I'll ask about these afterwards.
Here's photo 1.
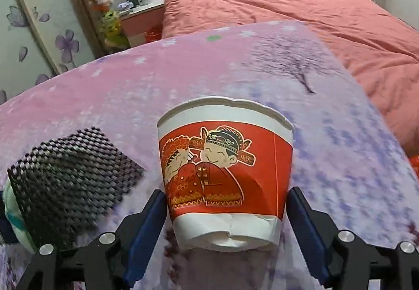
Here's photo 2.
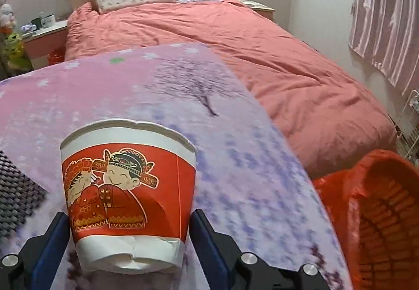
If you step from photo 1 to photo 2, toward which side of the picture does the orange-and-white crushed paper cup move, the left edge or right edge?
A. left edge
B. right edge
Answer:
A. left edge
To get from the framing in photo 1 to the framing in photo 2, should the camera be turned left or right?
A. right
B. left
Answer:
A. right
